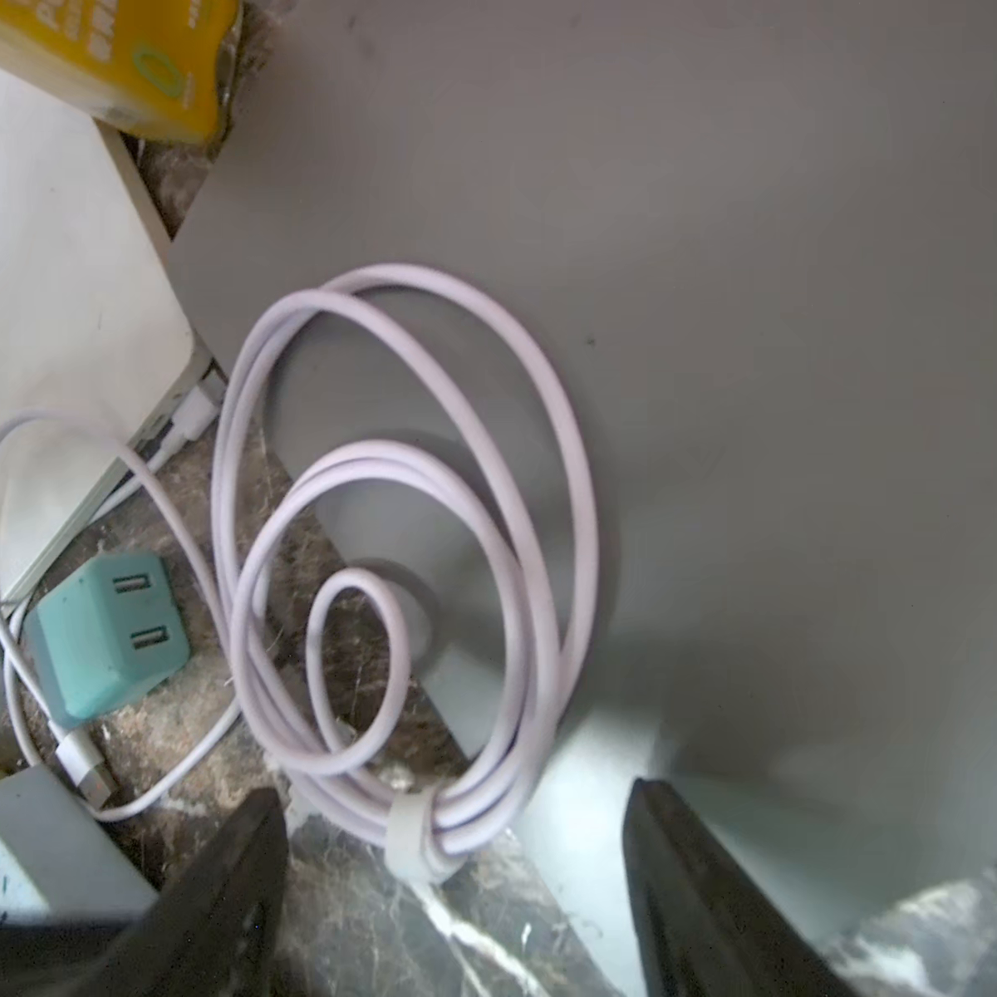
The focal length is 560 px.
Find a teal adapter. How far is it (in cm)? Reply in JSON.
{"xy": [104, 631], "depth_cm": 17.3}
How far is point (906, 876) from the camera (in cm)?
8.7
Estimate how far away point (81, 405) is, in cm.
19.3
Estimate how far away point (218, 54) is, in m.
0.163
